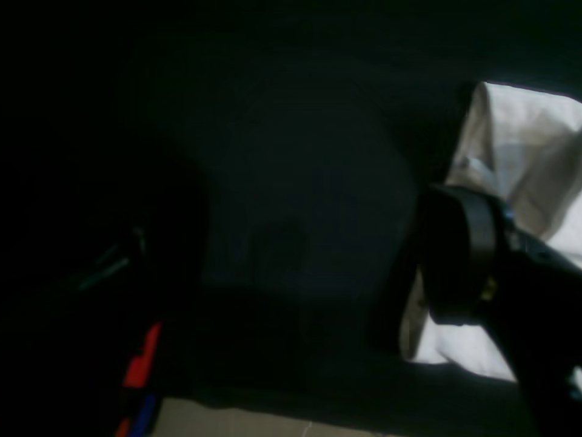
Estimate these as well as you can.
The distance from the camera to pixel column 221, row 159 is 20.4 cm.
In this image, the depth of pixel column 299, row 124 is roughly 20.0 cm.
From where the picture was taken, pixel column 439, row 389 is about 20.9 cm away.
